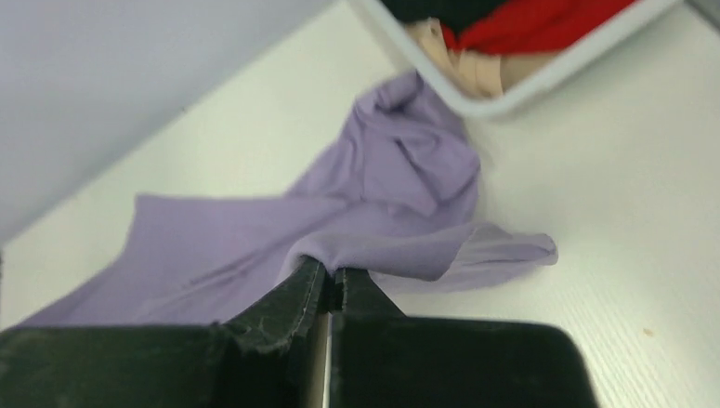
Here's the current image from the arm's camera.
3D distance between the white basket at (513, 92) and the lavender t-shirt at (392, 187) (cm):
16
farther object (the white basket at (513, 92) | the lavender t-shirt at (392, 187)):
lavender t-shirt
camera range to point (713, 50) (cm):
36
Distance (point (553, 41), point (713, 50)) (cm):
16
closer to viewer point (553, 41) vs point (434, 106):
point (553, 41)
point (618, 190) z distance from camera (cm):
36
